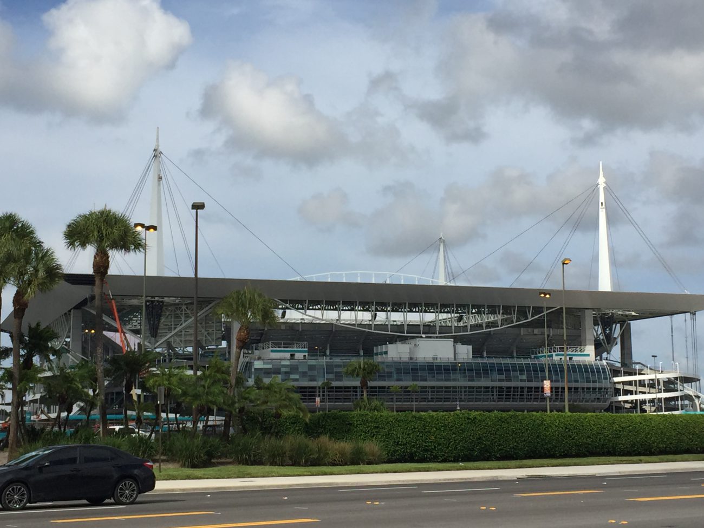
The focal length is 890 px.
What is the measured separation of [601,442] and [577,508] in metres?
25.5

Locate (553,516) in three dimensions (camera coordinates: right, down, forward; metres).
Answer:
(4.26, 5.33, 18.72)

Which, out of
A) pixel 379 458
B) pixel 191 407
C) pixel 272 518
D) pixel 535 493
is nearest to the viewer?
pixel 272 518

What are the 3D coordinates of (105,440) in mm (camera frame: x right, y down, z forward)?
(-10482, 7496, 37750)

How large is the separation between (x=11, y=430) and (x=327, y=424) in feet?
46.0

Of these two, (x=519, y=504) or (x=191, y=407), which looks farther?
(x=191, y=407)

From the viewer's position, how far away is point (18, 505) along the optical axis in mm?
20391

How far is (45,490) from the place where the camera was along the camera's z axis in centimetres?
2094

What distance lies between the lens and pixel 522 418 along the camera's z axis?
42.7 m

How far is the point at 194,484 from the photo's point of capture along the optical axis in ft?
94.5

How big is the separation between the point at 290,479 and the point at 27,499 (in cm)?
1233

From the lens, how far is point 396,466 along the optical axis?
36844 mm

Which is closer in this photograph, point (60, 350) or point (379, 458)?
point (379, 458)

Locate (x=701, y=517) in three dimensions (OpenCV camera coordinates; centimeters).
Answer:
(722, 523, 1830)

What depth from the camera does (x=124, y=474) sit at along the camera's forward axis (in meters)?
22.2

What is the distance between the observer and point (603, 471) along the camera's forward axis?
35531 millimetres

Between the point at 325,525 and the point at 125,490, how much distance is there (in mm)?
7288

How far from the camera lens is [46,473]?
2105cm

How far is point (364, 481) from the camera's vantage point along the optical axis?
99.7 feet

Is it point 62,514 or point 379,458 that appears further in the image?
point 379,458

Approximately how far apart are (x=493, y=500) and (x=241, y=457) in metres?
17.2

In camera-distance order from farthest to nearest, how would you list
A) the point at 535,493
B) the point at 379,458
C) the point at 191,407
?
the point at 191,407 → the point at 379,458 → the point at 535,493

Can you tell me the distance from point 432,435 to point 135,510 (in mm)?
22090
